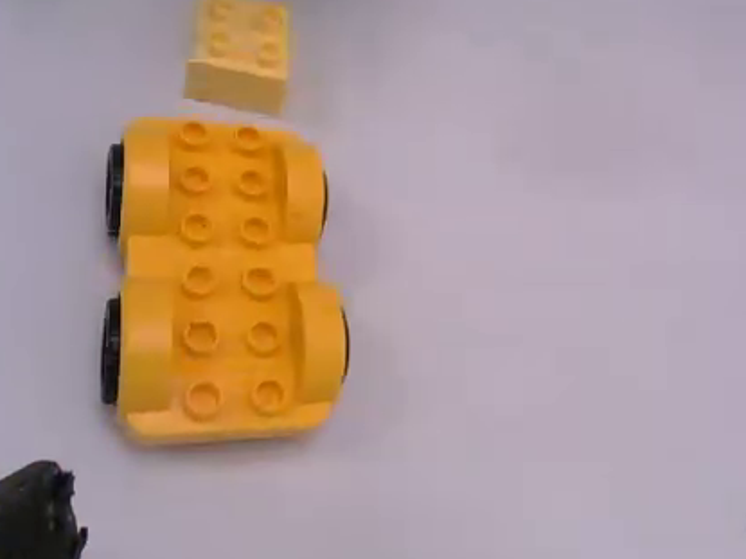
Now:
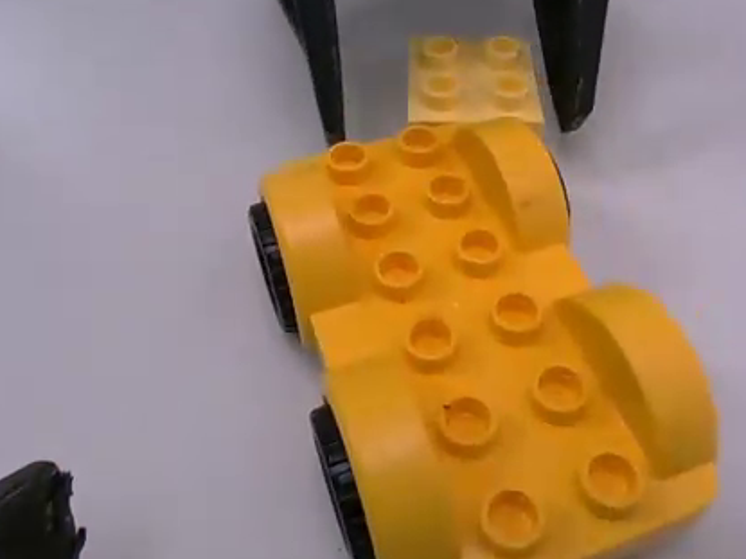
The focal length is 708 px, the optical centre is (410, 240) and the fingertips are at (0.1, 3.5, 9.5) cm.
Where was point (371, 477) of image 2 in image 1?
[130, 350]
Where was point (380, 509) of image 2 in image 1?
[129, 369]
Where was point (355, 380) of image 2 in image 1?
[142, 288]
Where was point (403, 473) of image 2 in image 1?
[150, 353]
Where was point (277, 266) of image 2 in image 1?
[118, 196]
